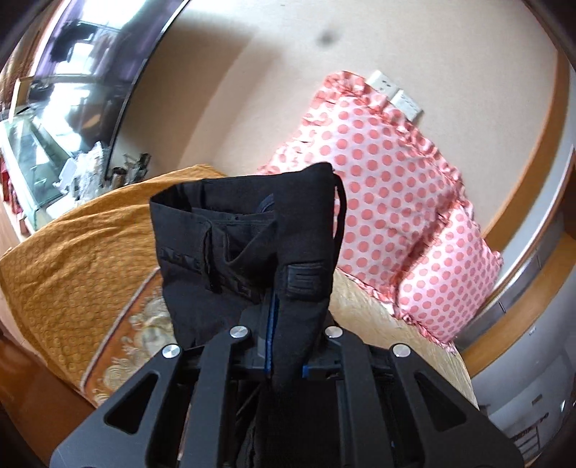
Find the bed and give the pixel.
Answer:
(65,266)

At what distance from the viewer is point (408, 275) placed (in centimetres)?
61.2

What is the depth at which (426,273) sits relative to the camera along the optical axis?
573 mm

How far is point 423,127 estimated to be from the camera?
0.507m

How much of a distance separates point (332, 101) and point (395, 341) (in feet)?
2.077

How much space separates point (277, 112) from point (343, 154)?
23.0cm

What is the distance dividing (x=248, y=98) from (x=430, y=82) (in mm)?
560

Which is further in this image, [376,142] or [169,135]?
[169,135]

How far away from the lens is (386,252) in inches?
21.34

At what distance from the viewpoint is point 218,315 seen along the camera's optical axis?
0.135 meters

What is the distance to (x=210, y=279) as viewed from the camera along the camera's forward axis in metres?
0.136

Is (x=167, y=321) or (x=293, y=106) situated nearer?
(x=167, y=321)

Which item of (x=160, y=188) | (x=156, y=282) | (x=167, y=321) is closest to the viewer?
(x=167, y=321)

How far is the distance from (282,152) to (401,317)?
58.6 cm

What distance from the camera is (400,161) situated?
0.489m

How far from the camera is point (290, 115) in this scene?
1.814 ft

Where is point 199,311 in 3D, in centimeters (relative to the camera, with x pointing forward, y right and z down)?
(13.5, -5.9, 5.1)

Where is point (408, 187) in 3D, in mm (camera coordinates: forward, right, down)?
(505, 314, -126)
